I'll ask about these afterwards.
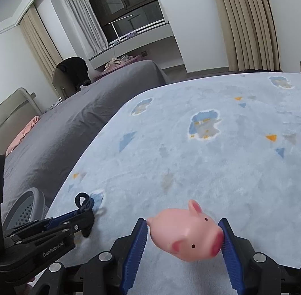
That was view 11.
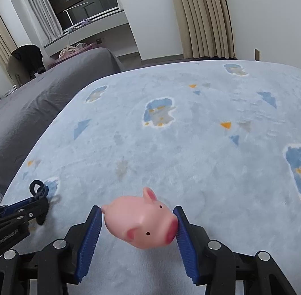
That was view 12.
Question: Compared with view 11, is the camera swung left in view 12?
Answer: No

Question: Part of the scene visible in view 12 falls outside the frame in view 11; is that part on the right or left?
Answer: Right

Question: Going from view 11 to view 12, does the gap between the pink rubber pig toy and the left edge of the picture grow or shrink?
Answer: Shrink

